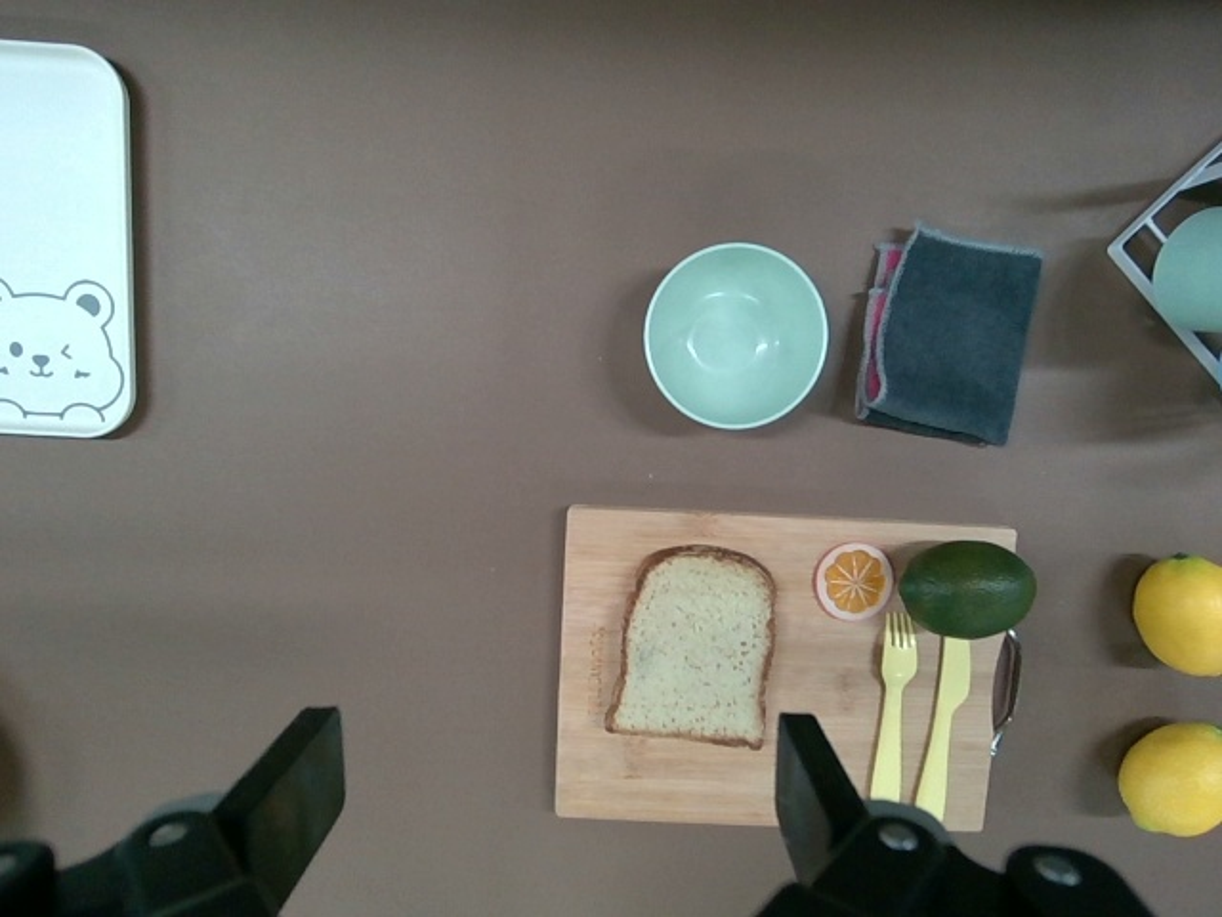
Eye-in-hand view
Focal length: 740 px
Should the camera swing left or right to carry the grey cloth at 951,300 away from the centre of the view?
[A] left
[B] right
A

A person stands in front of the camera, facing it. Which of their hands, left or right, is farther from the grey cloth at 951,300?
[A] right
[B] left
A

